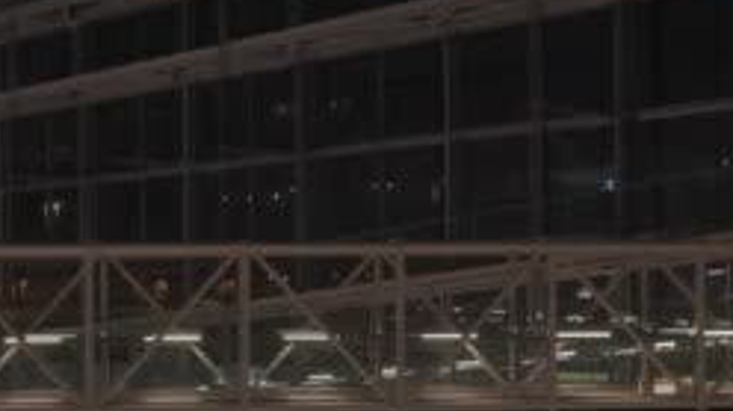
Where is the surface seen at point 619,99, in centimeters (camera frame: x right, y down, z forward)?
(298, -125, 1810)

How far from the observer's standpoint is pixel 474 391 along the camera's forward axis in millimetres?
12959

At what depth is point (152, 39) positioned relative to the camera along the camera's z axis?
23909 millimetres

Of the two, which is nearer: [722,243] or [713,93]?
[722,243]

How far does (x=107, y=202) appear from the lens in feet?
80.4

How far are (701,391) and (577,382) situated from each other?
1078mm

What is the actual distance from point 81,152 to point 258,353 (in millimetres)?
13067

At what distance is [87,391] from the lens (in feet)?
40.4

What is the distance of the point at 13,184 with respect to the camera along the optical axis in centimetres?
2628

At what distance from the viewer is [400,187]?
65.9 feet

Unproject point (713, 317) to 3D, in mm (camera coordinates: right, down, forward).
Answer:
(3298, 1071, 14475)

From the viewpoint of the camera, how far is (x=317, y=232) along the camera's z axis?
2112 centimetres

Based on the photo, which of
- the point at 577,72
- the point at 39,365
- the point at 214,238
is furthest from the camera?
the point at 214,238

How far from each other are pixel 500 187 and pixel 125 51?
7940 millimetres

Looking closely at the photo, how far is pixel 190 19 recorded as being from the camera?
23.2m

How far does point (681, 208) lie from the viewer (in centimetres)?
1764

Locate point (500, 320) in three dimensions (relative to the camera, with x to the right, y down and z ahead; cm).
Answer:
(136, 117, 1537)

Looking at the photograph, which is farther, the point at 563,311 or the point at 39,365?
the point at 563,311

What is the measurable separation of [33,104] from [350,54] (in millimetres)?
7246

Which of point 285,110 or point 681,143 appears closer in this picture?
point 681,143

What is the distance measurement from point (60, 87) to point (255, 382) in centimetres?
1240

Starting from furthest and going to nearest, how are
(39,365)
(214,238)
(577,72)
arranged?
(214,238)
(577,72)
(39,365)

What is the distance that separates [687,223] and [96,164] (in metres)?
10.9
